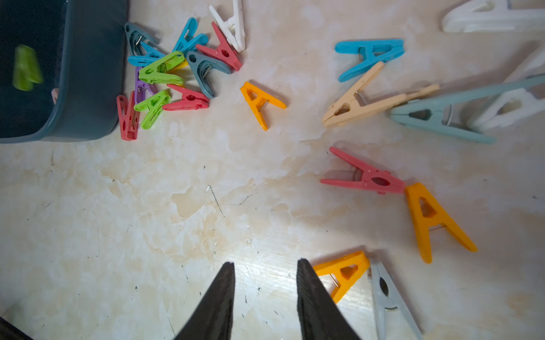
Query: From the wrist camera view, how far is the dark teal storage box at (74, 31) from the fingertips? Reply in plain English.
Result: The dark teal storage box is located 283mm from the end effector's fingertips.
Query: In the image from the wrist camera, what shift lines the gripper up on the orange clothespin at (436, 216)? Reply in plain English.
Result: The lateral and vertical move bringing the gripper in line with the orange clothespin at (436, 216) is 116mm right and 0mm up.
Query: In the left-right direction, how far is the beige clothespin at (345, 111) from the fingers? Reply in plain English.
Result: The left-right offset of the beige clothespin at (345, 111) with respect to the end effector is 64mm right.
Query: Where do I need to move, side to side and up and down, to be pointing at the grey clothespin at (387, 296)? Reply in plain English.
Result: The in-plane displacement between the gripper axis and the grey clothespin at (387, 296) amounts to 88mm right and 56mm down.
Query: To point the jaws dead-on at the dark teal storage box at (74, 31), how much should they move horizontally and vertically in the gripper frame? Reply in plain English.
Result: In the end effector's frame, pointing the fingers straight at the dark teal storage box at (74, 31) calls for a shift of 198mm left and 116mm up.
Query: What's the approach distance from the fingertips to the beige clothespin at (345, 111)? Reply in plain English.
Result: Counting only the direction the gripper points, the beige clothespin at (345, 111) is ahead of the jaw tips by 101mm.
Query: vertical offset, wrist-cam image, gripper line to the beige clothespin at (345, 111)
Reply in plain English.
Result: In gripper coordinates, the vertical delta from the gripper's pointing axis to the beige clothespin at (345, 111) is 55mm up.
